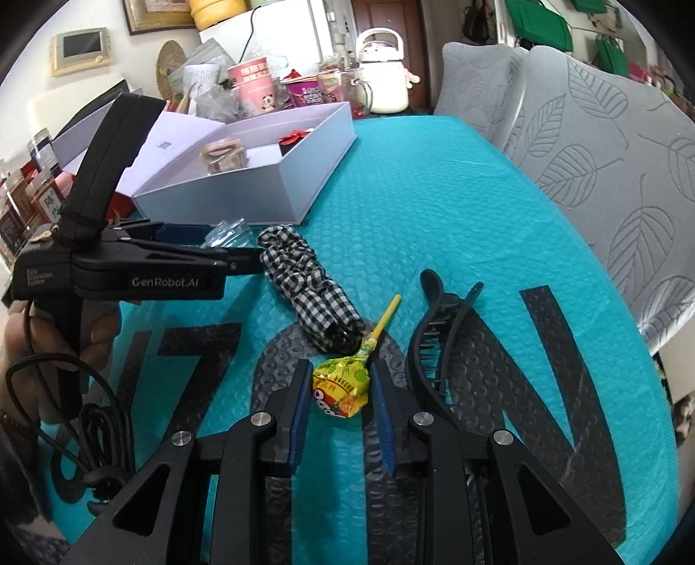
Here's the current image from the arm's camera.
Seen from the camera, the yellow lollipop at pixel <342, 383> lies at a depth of 0.106 m.
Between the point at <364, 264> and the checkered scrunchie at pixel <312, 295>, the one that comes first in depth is the checkered scrunchie at pixel <312, 295>.
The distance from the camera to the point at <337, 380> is 0.107 m.
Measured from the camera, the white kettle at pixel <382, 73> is 0.369 m away.
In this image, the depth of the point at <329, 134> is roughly 0.250 m.
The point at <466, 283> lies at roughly 0.153 m from the camera.
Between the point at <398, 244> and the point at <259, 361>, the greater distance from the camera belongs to the point at <398, 244>.
